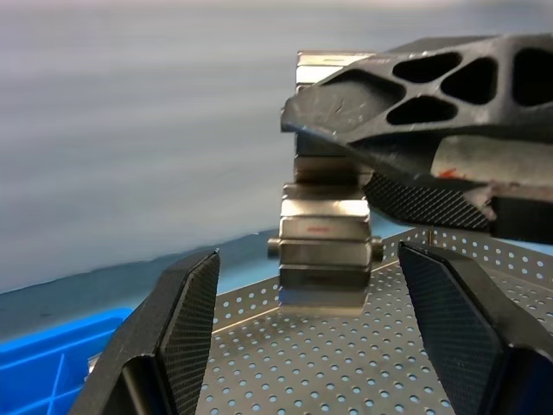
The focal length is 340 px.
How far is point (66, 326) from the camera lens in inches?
11.34

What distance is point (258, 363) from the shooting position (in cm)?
30.7

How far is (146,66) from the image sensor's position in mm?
476

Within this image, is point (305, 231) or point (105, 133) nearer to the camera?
point (305, 231)

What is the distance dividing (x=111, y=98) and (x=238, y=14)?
0.221 m

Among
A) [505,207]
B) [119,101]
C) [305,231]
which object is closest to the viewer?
[505,207]

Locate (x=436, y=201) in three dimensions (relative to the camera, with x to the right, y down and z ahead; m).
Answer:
(0.046, -0.002, 0.097)

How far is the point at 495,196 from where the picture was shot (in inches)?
2.87

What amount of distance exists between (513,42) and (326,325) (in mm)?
319

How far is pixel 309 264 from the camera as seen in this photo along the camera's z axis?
0.318ft

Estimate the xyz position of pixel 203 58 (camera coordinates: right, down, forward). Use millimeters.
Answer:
(-110, -224, 499)

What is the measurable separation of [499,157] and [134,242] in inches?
21.84

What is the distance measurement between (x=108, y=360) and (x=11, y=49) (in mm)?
518

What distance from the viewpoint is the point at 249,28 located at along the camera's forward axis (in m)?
0.507

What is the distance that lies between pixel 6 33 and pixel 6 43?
12mm

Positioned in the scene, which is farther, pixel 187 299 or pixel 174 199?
pixel 174 199

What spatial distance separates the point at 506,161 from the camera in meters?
0.068

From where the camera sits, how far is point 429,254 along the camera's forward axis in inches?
3.49

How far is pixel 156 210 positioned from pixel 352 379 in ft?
1.292

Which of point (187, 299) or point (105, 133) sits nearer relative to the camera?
point (187, 299)

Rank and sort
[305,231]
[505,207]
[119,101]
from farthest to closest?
[119,101]
[305,231]
[505,207]

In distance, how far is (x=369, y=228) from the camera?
9.7cm

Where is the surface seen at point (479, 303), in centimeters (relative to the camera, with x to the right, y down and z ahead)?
(4.0, 1.9, 6.8)
